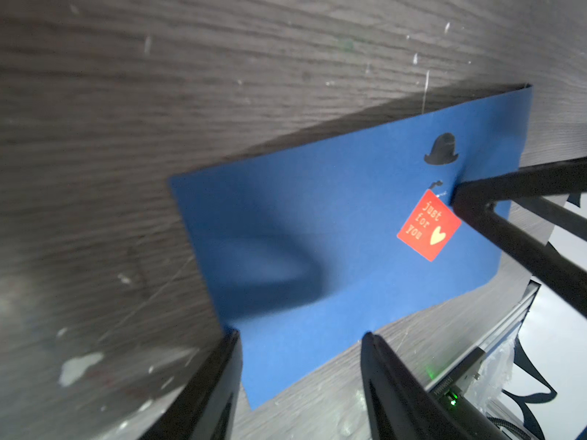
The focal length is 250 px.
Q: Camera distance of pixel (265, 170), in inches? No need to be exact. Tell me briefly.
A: From the lens, pixel (265, 170) is about 3 inches away.
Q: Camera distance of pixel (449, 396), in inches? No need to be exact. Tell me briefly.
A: From the lens, pixel (449, 396) is about 11 inches away.
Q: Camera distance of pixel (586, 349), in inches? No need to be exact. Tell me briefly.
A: From the lens, pixel (586, 349) is about 17 inches away.
